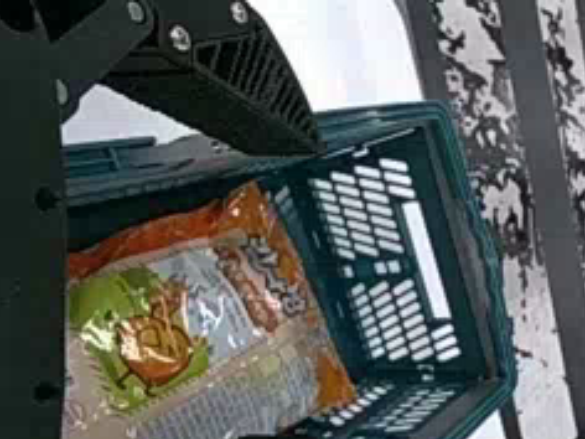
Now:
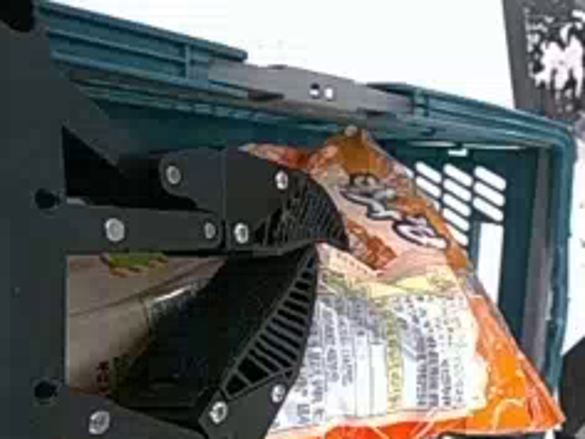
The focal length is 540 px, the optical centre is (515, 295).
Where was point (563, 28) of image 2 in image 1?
[499, 173]
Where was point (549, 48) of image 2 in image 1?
[488, 190]
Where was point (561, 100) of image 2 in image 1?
[505, 233]
